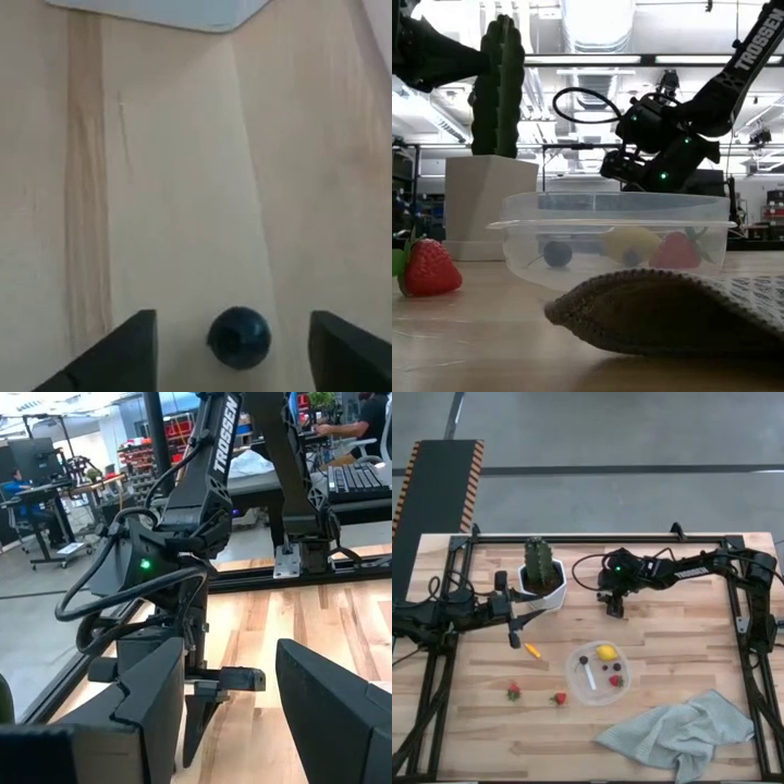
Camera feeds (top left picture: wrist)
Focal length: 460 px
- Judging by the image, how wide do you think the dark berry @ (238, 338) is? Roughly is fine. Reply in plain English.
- 15 millimetres, roughly.
